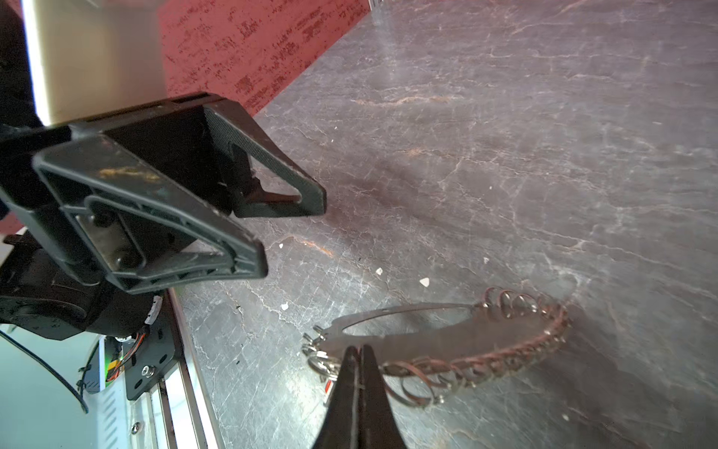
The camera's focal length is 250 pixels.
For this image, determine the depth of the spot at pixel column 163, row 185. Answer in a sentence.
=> The camera is separated from the spot at pixel column 163, row 185 by 94 millimeters.
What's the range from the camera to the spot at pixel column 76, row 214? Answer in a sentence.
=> The spot at pixel column 76, row 214 appears at a camera distance of 95 millimeters.
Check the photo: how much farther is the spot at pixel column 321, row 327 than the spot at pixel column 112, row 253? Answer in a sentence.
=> The front-to-back separation from the spot at pixel column 112, row 253 back to the spot at pixel column 321, row 327 is 150 millimeters.
